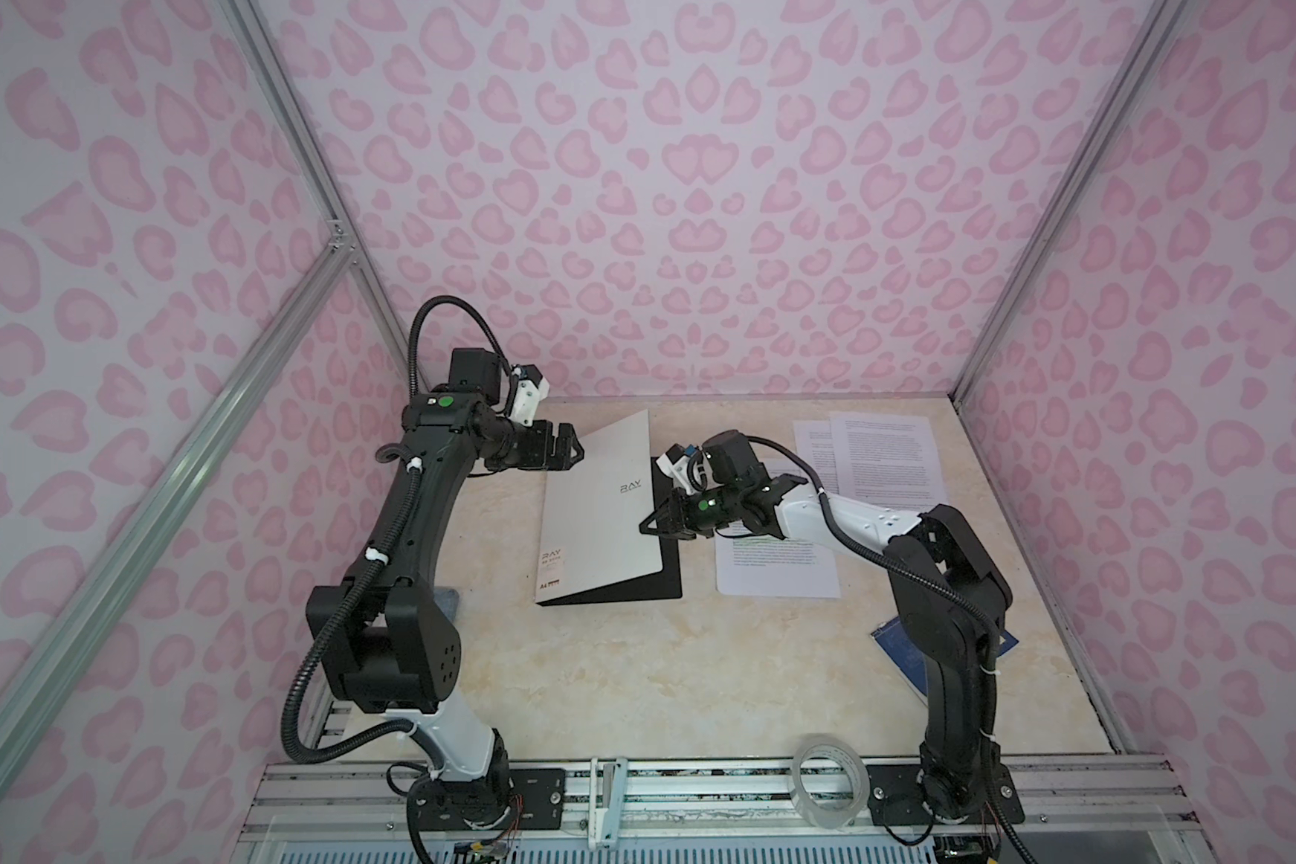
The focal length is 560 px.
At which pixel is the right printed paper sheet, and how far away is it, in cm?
(875, 455), 113.1 cm
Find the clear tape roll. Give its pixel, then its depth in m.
(821, 817), 0.716 m
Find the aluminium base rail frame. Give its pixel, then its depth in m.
(1129, 811), 0.742 m
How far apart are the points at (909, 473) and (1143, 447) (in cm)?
36.4
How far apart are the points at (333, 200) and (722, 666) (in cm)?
95.8
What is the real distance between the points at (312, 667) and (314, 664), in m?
0.002
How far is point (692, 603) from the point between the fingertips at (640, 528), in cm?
16.5
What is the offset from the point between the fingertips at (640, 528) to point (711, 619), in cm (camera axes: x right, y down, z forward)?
11.5, 15.6, 3.5
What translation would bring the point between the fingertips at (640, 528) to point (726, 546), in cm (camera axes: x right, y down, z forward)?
14.9, 5.1, 11.9
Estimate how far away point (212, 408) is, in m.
0.672
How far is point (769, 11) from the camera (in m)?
0.750
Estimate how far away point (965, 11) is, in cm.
74.6
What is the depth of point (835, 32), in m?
0.765
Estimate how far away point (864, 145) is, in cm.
87.3
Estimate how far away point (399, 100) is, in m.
0.812
